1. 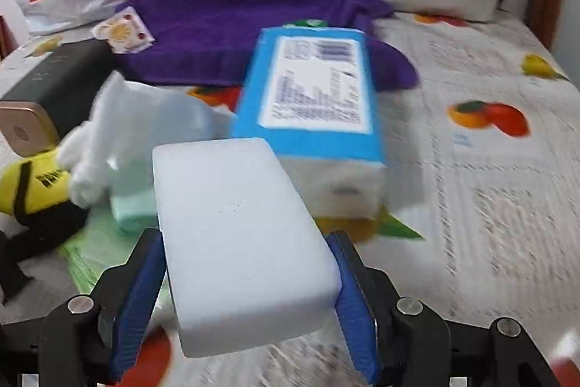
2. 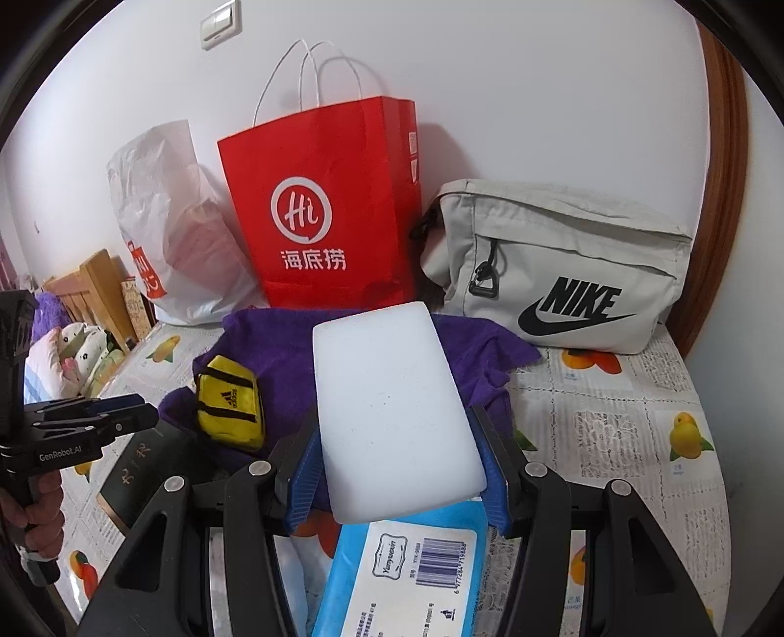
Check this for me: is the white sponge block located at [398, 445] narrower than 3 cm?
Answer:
No.
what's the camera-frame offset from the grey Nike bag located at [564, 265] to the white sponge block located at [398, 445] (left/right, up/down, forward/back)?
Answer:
17.1 cm left / 10.6 cm down / 17.6 cm back.
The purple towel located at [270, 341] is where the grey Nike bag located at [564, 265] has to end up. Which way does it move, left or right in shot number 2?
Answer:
Left.
